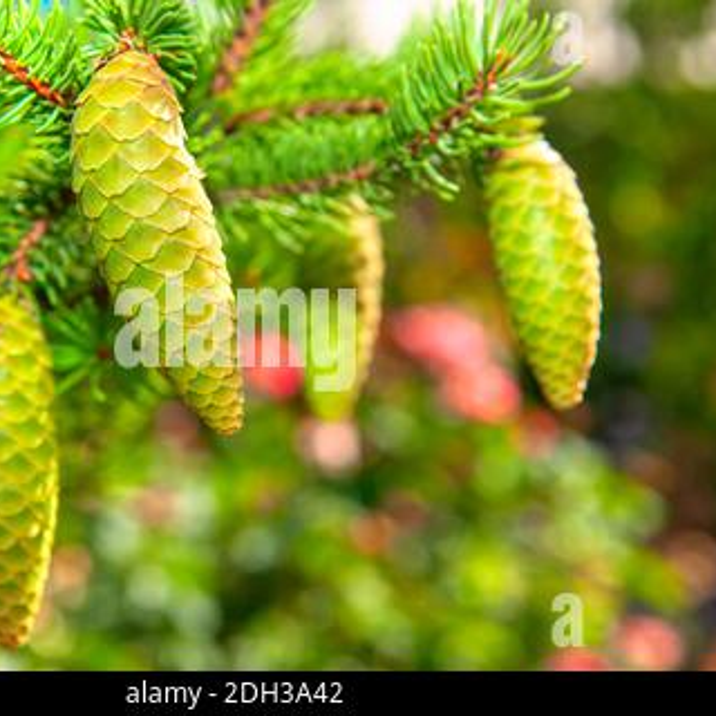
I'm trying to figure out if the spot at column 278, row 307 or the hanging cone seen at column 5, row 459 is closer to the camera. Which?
hanging cone seen at column 5, row 459

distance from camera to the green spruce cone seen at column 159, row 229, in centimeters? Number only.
41.0

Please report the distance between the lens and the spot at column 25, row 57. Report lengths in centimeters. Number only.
43.7

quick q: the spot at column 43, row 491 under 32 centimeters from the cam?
No.

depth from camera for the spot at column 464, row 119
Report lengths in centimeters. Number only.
47.3

